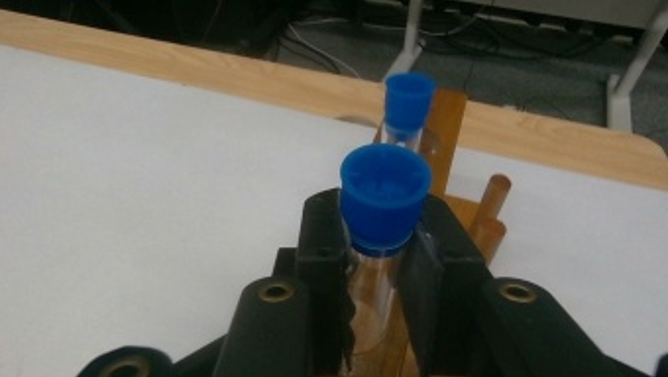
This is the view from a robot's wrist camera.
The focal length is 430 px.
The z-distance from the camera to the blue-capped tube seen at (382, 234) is 3.2 inches.
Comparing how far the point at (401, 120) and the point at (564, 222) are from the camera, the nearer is the point at (401, 120).
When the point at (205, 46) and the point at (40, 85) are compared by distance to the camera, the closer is the point at (40, 85).
